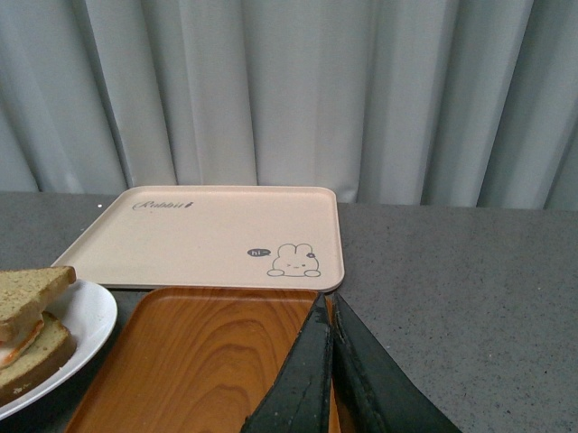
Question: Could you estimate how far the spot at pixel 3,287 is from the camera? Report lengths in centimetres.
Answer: Approx. 34.7 cm

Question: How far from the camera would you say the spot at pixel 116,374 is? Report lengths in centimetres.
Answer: Approx. 33.6 cm

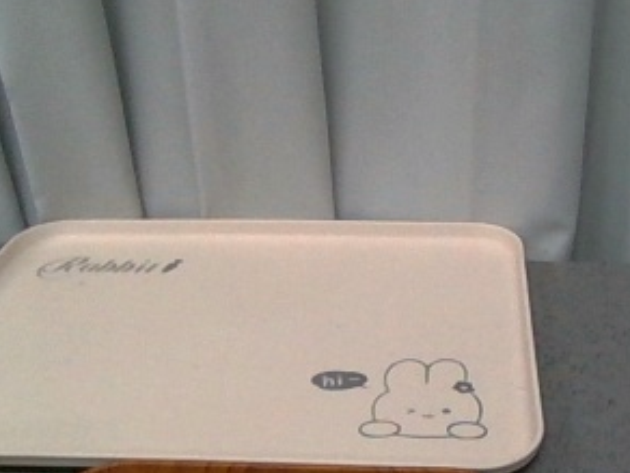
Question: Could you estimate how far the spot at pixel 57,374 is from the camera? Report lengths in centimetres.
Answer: Approx. 52.4 cm

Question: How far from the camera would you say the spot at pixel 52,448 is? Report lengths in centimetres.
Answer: Approx. 46.2 cm

